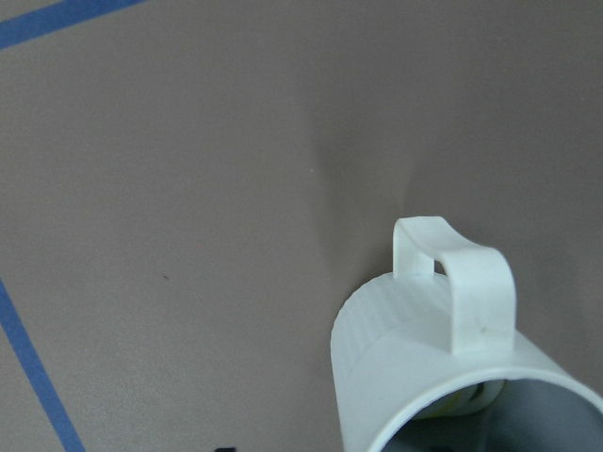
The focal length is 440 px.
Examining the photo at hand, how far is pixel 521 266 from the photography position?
210 mm

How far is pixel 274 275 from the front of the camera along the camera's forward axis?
0.681ft

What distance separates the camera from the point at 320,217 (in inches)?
7.96

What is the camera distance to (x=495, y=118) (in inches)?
7.67

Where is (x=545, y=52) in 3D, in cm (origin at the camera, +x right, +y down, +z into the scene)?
(10.5, -7.7, 18.9)

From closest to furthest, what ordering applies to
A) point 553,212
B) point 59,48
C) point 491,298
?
1. point 491,298
2. point 59,48
3. point 553,212

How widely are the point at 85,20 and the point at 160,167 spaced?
6.6 cm

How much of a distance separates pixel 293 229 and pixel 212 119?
0.061m

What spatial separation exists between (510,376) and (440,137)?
111mm

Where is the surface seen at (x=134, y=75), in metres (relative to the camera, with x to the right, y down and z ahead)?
(-0.071, -0.065, 0.186)

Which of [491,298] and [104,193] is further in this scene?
[104,193]

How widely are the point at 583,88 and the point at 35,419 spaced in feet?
1.001

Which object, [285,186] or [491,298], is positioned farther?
[285,186]

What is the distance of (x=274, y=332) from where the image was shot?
0.702ft

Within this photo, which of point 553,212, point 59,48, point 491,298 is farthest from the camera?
point 553,212

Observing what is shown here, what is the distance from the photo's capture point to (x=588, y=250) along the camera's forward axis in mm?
210

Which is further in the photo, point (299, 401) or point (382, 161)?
point (299, 401)

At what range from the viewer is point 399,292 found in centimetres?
18.1

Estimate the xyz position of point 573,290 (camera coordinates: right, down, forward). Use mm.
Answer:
(133, 30, 214)

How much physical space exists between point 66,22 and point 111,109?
39 mm

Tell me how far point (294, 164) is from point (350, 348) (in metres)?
0.083

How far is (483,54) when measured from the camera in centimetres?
18.9

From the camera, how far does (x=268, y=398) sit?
222 mm
